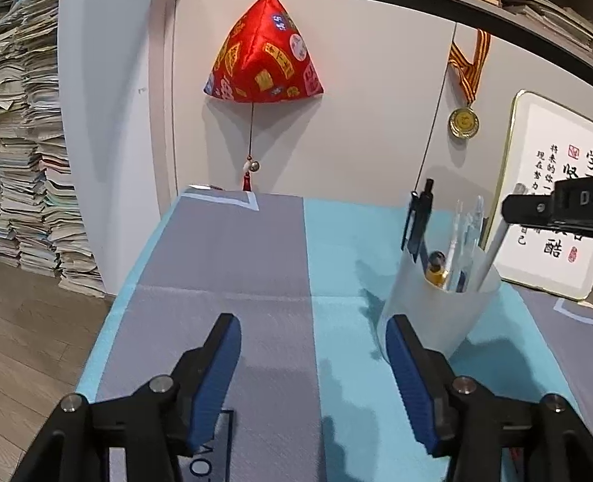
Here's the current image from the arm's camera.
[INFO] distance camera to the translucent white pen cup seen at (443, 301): 0.187 meters
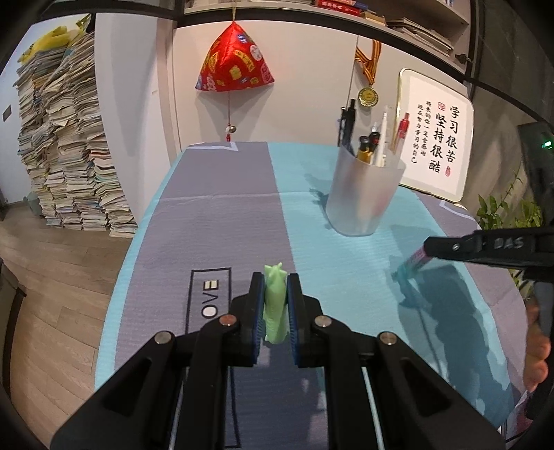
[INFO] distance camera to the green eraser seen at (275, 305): 0.117 meters
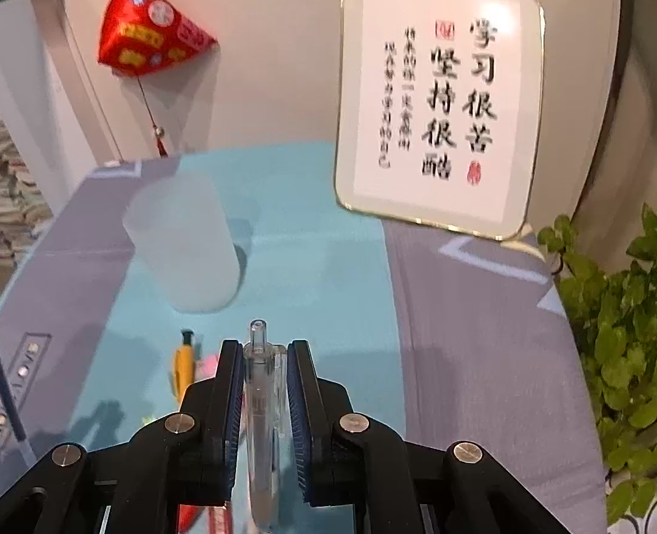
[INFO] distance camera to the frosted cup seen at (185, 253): 0.247 meters
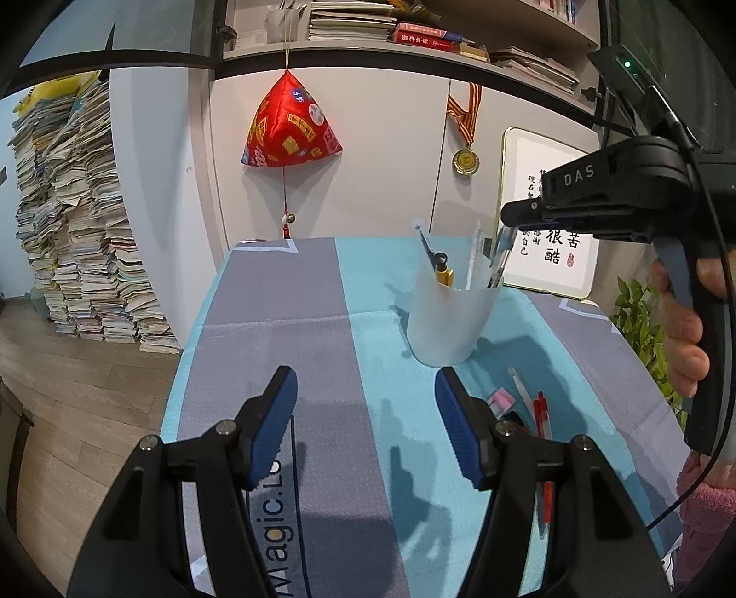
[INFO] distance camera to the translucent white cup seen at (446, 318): 0.223 meters
